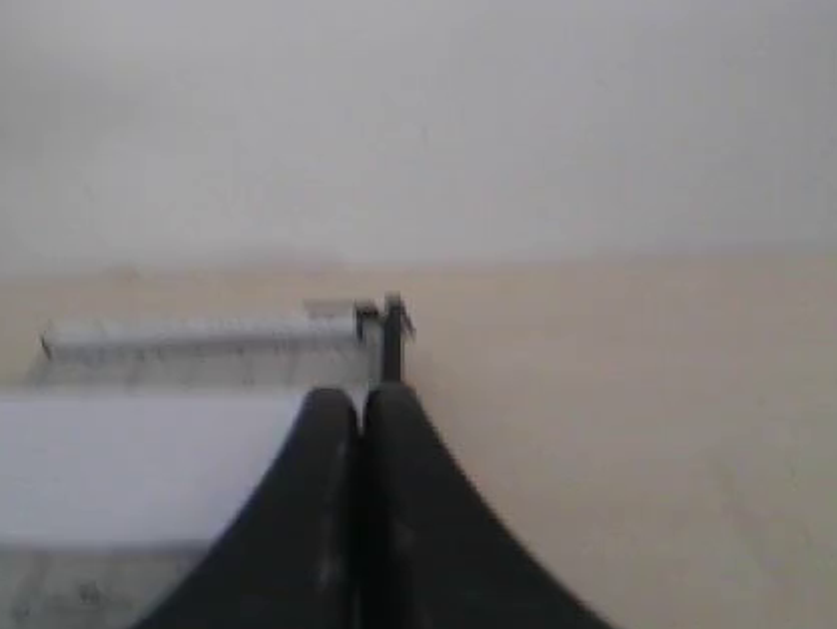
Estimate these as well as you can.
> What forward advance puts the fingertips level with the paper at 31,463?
Looks like 25.7 centimetres.
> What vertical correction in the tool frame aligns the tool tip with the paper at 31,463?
The gripper should go 18.5 centimetres down.
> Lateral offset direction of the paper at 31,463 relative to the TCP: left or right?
Left for the paper at 31,463.
